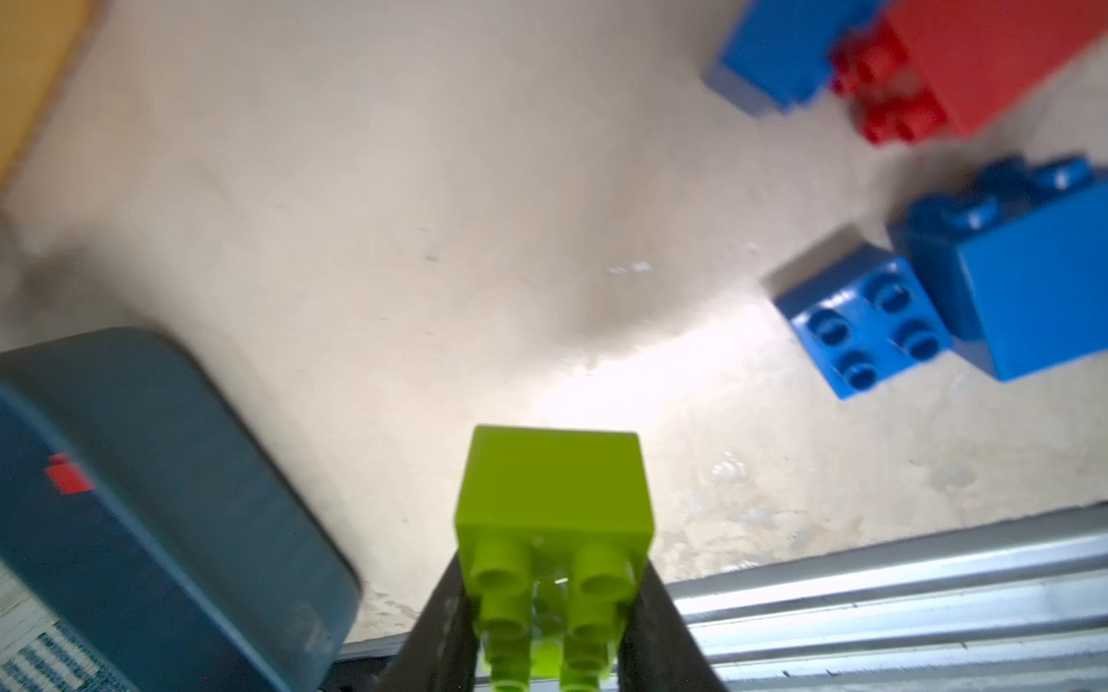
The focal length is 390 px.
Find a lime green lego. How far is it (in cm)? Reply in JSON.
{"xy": [551, 520], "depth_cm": 6.4}
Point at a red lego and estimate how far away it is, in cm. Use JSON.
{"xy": [948, 61], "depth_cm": 8.1}
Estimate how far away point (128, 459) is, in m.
0.176
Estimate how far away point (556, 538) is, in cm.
6.5
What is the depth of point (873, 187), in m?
0.117
